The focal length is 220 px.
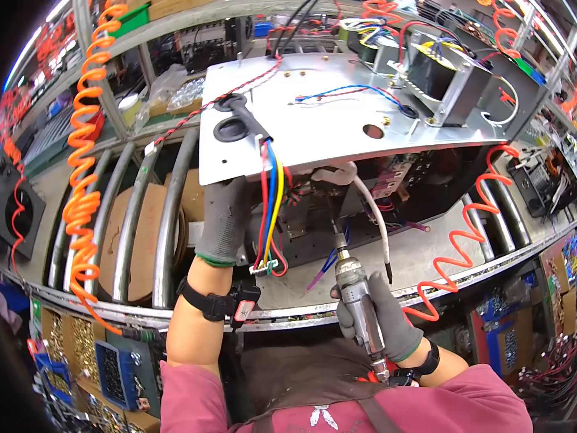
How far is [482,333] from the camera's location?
2.273 feet

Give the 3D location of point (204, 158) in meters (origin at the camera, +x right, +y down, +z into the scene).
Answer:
(-0.077, -0.052, 0.187)

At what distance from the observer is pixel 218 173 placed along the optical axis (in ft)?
0.583

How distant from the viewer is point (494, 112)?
258mm

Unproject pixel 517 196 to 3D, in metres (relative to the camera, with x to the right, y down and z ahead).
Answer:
(0.936, -0.085, 0.541)

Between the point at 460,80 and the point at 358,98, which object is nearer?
the point at 460,80

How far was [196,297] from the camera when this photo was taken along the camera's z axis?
0.795 feet

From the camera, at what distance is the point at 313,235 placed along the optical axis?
1.529ft

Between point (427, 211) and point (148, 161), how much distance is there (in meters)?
0.848

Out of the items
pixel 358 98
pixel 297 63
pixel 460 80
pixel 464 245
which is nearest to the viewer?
pixel 460 80

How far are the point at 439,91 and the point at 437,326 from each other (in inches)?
55.01

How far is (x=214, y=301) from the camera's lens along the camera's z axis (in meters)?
0.246

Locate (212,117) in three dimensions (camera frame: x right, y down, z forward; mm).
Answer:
(-86, -107, 217)

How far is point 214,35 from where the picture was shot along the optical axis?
2.701ft

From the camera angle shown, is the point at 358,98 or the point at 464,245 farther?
the point at 464,245

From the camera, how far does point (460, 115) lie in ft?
0.656

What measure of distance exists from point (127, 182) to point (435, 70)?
993mm

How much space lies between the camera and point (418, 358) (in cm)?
23.3

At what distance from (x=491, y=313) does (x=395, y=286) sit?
90.1 centimetres

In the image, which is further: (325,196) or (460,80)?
(325,196)

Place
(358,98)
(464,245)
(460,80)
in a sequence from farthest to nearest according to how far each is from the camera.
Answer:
(464,245) → (358,98) → (460,80)

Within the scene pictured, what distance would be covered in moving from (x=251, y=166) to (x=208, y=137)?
67 mm

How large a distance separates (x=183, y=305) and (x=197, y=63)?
47.11 inches
